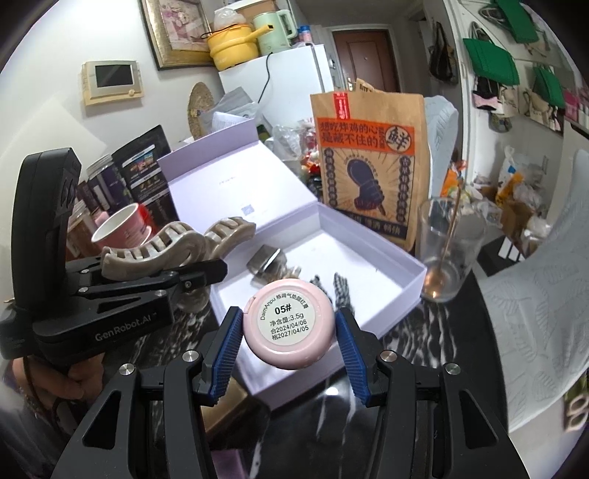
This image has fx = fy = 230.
front-most of point (x=415, y=162), point (x=291, y=214): Point (x=415, y=162).
camera depth of point (x=136, y=175): 38.4cm.
depth separation point (x=424, y=226) to point (x=254, y=285): 13.9cm.
camera depth of point (x=166, y=257): 13.4cm.
point (x=447, y=309) z-depth: 23.1cm.
distance point (x=415, y=162) to point (x=166, y=257): 27.8cm.
